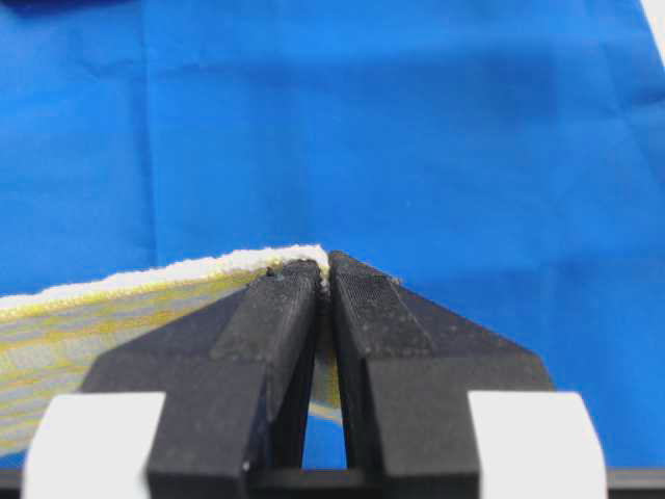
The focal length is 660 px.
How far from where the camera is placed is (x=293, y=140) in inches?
13.81

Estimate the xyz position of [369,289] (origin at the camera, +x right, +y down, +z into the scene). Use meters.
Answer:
(0.009, 0.008, 0.117)

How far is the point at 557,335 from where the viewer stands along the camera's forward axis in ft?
1.01

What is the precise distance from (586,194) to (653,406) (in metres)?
0.11

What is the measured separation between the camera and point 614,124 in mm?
363

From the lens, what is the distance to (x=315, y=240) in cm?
32.4

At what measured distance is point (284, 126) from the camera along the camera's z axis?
13.98 inches

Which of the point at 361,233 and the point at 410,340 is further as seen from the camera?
the point at 361,233

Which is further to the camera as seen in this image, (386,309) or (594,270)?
(594,270)

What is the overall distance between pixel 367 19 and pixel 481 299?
0.18 metres

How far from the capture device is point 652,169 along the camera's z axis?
35.0cm

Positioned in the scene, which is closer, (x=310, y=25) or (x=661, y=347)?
(x=661, y=347)

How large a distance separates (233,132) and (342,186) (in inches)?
2.60

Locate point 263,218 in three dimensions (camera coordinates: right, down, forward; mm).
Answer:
(-29, -13, 329)

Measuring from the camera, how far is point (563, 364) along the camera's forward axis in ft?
0.99

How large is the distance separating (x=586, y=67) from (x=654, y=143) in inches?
2.36

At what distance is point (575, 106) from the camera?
1.208 ft

